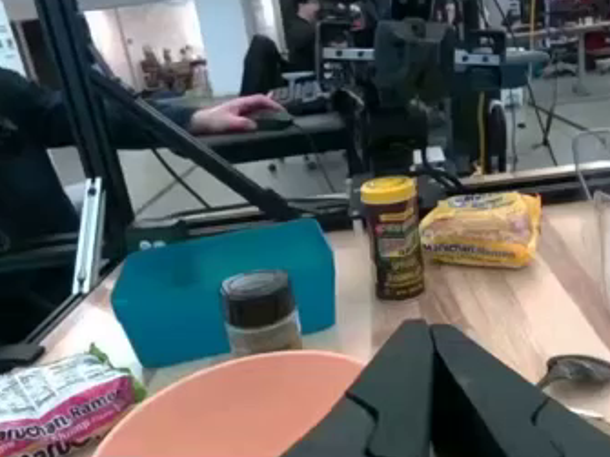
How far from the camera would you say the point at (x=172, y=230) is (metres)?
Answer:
0.758 m
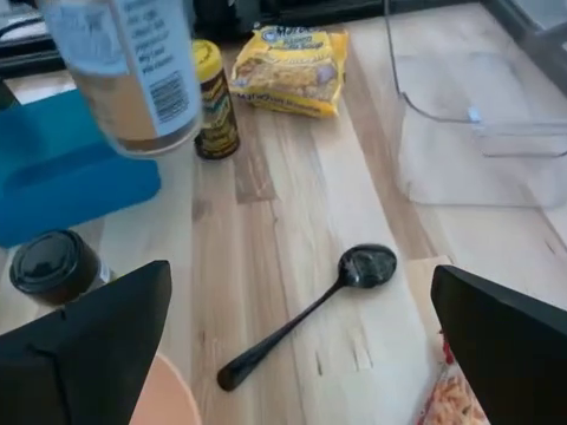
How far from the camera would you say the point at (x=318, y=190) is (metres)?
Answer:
0.370 m
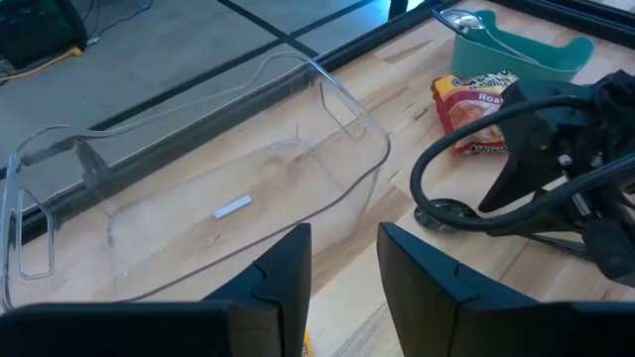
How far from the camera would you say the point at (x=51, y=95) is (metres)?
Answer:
1.971 m
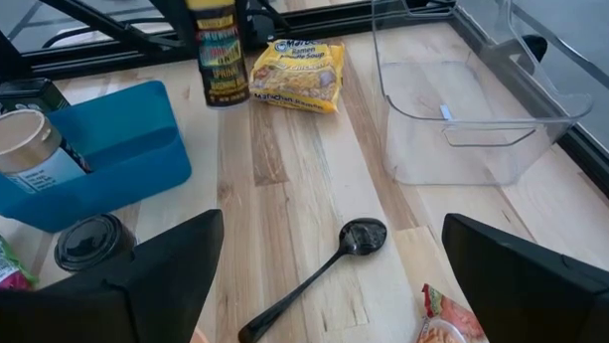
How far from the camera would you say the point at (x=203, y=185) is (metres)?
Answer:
0.378 m
